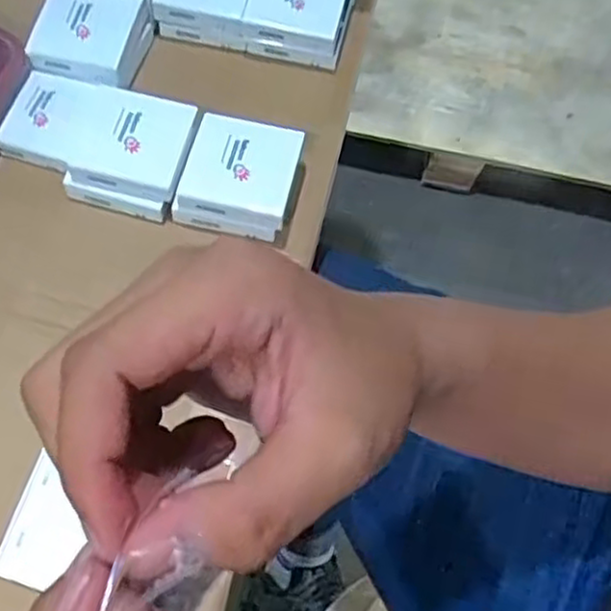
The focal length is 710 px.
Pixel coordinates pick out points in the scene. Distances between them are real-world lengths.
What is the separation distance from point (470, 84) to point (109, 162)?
1.12 m

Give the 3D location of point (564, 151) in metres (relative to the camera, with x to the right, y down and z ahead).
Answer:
(0.521, -0.315, 1.478)

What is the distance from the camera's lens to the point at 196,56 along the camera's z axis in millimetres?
650

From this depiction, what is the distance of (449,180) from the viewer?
1464mm

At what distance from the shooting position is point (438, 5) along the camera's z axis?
4.907ft

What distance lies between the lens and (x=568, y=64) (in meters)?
1.55

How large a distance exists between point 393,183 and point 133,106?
95.8 cm

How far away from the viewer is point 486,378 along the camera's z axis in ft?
0.87

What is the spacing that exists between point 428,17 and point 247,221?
1143mm

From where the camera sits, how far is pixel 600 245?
154.8 centimetres

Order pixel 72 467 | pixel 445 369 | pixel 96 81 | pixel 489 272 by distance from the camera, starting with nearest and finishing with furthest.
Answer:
pixel 72 467 → pixel 445 369 → pixel 96 81 → pixel 489 272

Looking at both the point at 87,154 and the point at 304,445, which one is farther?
the point at 87,154

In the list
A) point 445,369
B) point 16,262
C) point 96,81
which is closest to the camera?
point 445,369

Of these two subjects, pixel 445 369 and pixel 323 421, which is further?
pixel 445 369

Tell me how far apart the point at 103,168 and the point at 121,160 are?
1.6 centimetres

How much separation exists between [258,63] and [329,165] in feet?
0.40

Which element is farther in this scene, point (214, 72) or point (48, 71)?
point (214, 72)

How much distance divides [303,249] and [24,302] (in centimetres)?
22.4

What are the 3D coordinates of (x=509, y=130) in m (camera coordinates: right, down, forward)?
(0.412, -0.359, 1.470)

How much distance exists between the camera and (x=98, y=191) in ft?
1.81

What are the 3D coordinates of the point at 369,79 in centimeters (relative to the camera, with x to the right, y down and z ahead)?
(13.2, -46.9, 145.5)

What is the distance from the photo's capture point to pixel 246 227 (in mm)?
557

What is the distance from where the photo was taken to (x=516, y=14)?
1.56 metres
